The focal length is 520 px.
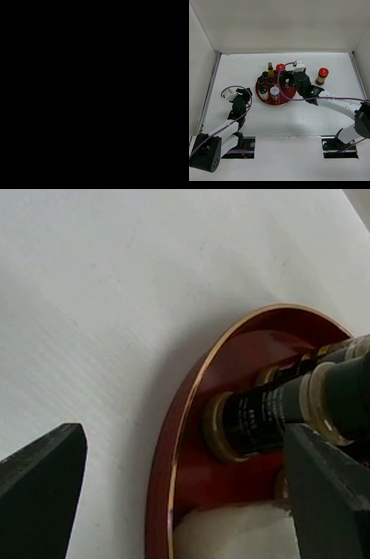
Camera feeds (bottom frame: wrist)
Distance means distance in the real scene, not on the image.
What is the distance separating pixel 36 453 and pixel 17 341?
0.392ft

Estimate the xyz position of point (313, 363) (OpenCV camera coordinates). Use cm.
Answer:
(7.7, -0.6, 31.0)

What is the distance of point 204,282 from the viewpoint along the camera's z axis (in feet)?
1.072

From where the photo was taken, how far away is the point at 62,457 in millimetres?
128

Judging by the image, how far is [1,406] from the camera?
214mm

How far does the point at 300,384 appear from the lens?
248mm

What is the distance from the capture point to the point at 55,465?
0.403 ft

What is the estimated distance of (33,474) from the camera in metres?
0.108

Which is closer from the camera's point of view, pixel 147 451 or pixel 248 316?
pixel 147 451

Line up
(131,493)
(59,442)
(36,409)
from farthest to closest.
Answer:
(131,493) → (36,409) → (59,442)

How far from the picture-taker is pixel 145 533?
0.812 feet

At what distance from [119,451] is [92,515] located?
0.033 metres

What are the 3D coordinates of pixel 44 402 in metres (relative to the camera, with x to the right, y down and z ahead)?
(-0.061, 0.012, 0.228)

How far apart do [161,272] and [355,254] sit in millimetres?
281

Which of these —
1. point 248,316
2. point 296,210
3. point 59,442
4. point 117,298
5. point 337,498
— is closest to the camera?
point 337,498

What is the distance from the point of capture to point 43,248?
0.809 ft

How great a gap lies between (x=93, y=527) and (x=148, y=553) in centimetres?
3.0

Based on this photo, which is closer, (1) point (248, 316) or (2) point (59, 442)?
(2) point (59, 442)

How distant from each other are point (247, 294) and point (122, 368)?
5.09 inches

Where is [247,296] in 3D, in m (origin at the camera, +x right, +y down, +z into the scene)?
(0.043, -0.053, 0.356)

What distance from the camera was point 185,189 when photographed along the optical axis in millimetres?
336

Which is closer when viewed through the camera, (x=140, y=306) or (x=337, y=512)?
(x=337, y=512)

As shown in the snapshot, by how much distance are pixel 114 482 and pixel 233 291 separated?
161 mm
